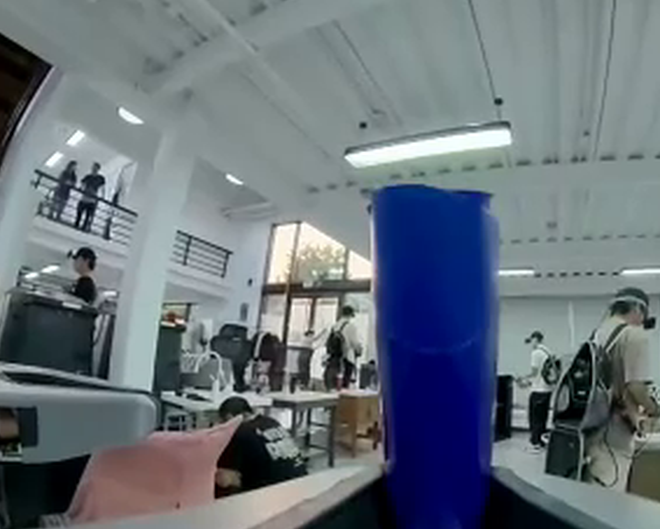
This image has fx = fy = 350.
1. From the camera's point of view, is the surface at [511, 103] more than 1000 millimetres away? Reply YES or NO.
YES
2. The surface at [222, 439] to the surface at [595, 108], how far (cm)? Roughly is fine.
291 centimetres
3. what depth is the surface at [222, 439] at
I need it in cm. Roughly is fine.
145 centimetres
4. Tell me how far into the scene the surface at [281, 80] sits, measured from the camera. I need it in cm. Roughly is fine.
212 centimetres
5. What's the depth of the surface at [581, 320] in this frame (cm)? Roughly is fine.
404 centimetres
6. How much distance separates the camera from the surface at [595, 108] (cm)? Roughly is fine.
185 centimetres
